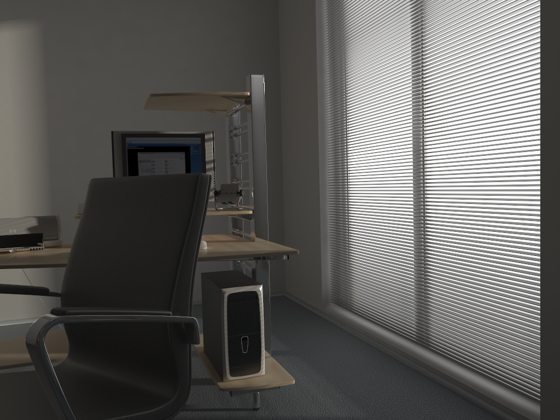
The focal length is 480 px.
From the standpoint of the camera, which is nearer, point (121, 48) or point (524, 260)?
point (524, 260)

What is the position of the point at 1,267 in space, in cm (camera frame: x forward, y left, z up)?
(186, 107, -22)

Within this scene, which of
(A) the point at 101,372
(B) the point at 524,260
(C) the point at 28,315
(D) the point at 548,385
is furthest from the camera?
(C) the point at 28,315

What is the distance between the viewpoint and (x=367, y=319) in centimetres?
325

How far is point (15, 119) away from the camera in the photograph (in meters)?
3.71

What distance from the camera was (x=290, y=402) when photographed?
88.8 inches

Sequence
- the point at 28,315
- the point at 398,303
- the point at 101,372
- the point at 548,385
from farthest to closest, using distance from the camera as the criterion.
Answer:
the point at 28,315 → the point at 398,303 → the point at 548,385 → the point at 101,372

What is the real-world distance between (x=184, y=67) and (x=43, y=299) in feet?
7.24

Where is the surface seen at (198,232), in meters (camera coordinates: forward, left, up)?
(1.24, 0.21, -0.06)

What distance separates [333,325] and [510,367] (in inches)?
58.9

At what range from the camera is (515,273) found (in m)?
2.07

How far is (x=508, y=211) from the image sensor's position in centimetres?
223

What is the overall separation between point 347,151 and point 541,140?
1657 mm

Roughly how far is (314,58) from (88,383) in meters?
3.01

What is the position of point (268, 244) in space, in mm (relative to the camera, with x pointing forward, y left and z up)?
(2314, 53, -163)

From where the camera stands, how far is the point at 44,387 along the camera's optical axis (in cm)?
90

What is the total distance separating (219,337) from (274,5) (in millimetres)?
3265

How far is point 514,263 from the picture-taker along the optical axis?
2.21 metres

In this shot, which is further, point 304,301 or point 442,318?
point 304,301

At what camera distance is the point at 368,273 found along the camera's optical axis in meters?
3.19

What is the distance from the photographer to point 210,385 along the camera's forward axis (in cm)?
248

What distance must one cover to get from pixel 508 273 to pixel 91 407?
1739 millimetres
